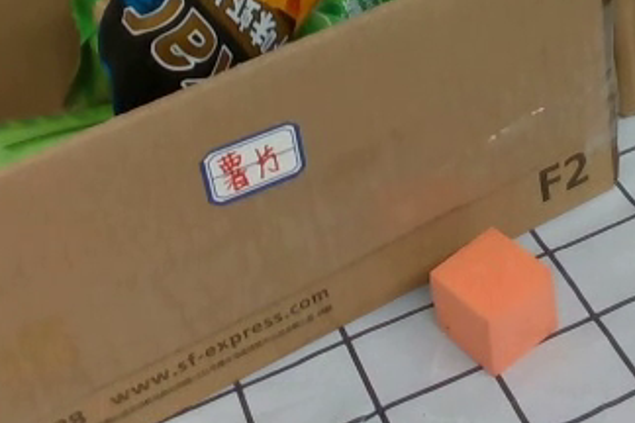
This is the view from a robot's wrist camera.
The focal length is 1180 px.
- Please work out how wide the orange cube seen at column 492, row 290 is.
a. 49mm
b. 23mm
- a. 49mm
